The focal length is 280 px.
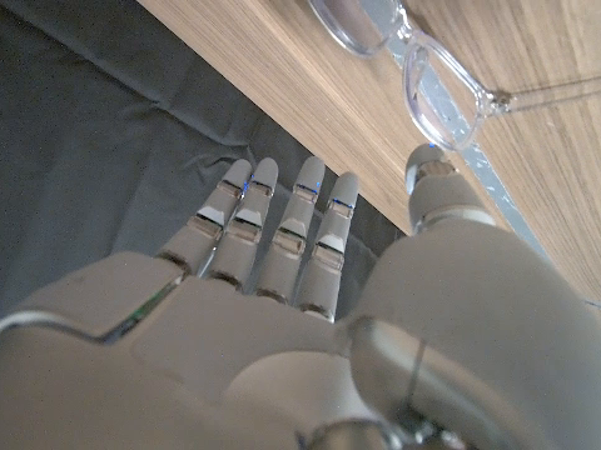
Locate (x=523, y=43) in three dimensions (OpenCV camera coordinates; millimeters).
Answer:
(102, -77, 135)

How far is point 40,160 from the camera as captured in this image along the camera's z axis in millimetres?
305

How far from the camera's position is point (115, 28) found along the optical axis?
1.019ft

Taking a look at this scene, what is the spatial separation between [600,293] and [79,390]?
1.649 feet

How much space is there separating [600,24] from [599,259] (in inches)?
10.13

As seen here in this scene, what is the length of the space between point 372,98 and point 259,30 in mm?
107

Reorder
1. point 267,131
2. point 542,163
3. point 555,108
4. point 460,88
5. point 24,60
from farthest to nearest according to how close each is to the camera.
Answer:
point 267,131 → point 24,60 → point 542,163 → point 460,88 → point 555,108

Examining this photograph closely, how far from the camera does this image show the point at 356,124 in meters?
0.294

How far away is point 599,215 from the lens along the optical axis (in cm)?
21.8

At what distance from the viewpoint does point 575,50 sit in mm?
127

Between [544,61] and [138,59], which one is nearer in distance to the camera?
[544,61]

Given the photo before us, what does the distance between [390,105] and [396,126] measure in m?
0.028

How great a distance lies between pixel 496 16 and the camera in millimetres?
130

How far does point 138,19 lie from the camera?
0.318 m

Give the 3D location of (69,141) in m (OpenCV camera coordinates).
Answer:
(-0.267, -0.088, 0.313)

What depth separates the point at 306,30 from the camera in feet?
0.674

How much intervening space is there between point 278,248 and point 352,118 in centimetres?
20.4

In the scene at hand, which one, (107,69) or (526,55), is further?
(107,69)

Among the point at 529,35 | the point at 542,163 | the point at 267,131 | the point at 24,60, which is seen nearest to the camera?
the point at 529,35

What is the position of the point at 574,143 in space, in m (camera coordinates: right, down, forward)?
(0.159, -0.044, 0.170)

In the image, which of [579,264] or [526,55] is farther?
[579,264]

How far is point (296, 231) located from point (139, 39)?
0.337 meters

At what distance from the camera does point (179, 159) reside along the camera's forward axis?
37.0cm
